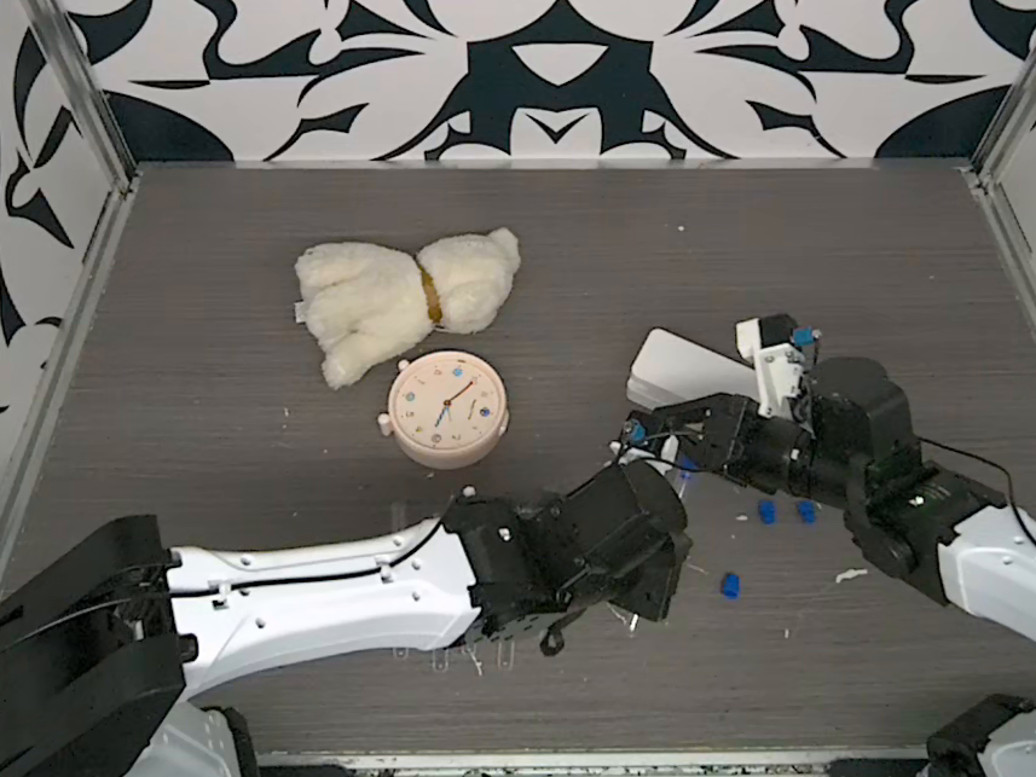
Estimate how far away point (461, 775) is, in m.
0.79
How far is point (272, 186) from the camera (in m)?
1.25
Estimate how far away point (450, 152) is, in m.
1.26
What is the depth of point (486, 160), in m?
1.27
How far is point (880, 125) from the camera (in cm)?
123.2
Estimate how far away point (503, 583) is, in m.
0.56
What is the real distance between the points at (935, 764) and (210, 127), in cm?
105.6
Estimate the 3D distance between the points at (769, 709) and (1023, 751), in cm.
23.5
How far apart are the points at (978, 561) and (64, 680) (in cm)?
52.7
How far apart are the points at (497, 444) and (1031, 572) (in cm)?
53.0
